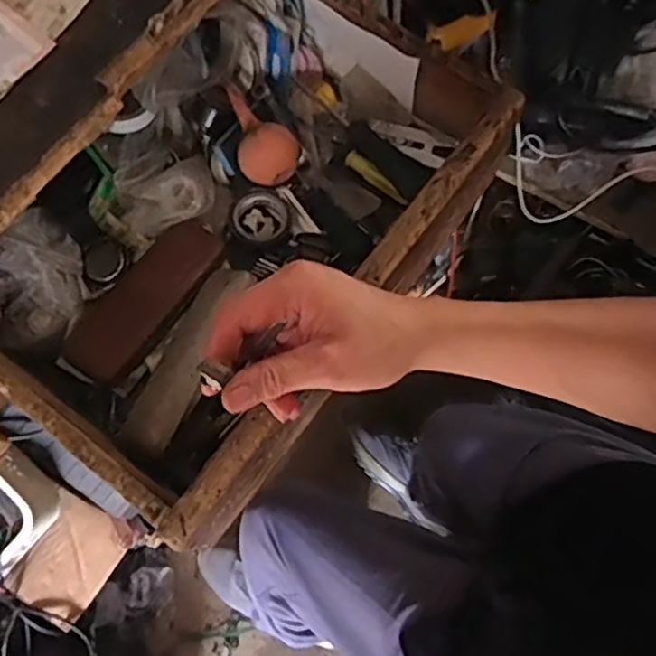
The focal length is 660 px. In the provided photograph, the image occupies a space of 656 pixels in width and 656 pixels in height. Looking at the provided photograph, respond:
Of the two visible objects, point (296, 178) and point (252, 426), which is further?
point (296, 178)

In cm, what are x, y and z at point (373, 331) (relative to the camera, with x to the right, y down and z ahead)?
(2.6, 0.2, 37.7)

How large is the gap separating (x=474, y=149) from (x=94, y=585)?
78.4 cm

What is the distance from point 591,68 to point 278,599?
69.2 centimetres

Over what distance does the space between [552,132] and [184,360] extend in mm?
531

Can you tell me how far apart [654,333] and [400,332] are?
0.475ft

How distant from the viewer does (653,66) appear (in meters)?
0.744

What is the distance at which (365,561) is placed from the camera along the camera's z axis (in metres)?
0.612

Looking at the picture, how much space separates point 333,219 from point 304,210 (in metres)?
0.032

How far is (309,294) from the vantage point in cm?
36.8

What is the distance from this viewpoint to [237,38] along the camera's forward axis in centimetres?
56.7

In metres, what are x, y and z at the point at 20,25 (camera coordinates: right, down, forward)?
(-0.194, -0.191, 0.419)

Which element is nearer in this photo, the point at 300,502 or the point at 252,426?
the point at 252,426

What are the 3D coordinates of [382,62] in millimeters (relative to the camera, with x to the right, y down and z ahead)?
(44, -216, 539)

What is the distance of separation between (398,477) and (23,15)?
0.802 m

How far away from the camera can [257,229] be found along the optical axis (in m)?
0.562

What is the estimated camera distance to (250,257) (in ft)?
1.817

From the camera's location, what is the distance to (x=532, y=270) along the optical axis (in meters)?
1.056

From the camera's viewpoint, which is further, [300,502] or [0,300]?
[300,502]

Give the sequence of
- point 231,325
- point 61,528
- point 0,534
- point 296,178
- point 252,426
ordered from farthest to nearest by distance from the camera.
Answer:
point 61,528 > point 0,534 > point 296,178 > point 252,426 > point 231,325

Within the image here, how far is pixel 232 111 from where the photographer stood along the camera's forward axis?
57.1 cm

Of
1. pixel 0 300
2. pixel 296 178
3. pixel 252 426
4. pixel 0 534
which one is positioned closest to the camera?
pixel 252 426

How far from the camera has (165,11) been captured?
0.423m
